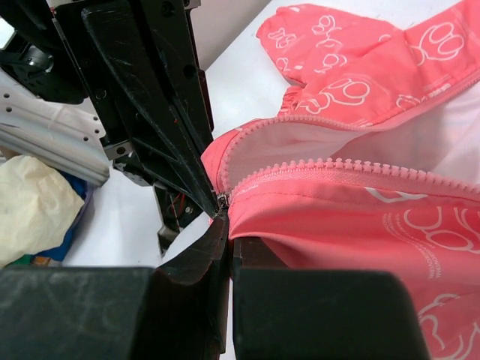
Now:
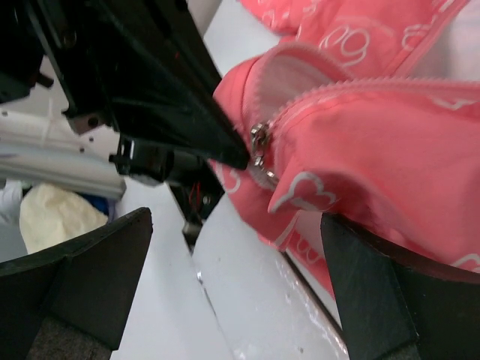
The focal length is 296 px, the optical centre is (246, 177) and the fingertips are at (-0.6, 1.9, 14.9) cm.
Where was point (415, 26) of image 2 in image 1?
[408, 96]
